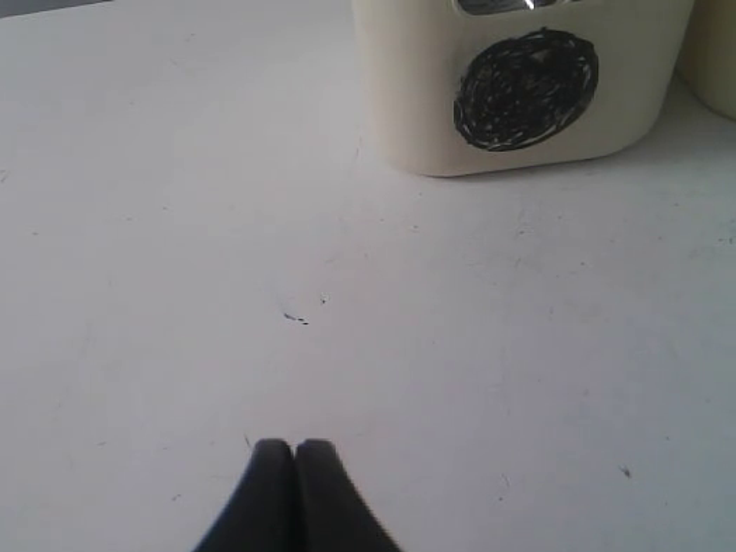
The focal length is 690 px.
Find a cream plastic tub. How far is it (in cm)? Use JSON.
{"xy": [497, 84], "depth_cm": 32.6}
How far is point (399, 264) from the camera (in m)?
0.335
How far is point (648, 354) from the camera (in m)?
0.276
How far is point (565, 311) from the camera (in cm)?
29.9
